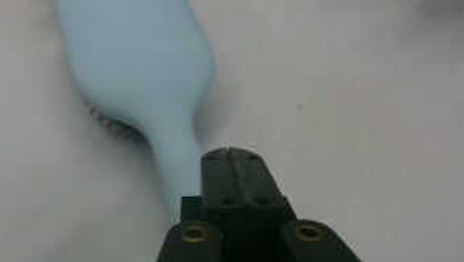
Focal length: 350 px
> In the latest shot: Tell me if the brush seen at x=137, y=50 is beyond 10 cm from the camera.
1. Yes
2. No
1
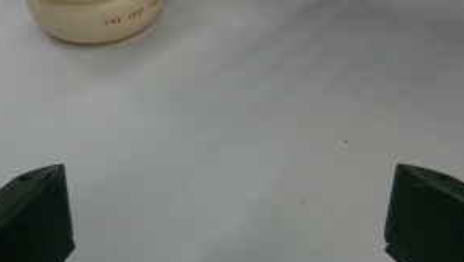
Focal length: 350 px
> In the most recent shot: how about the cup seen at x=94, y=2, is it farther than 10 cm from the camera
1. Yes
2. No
1
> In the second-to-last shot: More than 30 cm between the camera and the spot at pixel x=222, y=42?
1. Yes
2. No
2
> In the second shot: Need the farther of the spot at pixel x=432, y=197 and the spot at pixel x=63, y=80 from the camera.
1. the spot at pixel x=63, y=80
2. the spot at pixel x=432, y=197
1
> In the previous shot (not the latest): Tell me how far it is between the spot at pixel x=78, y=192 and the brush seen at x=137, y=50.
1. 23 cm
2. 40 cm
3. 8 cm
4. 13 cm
3
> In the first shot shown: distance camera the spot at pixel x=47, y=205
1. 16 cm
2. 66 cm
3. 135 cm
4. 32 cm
1
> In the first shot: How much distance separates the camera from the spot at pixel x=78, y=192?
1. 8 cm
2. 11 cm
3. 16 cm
3
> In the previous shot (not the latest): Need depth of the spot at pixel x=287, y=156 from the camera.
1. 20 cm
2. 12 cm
1
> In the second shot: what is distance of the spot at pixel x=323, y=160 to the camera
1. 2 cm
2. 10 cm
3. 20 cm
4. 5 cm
3
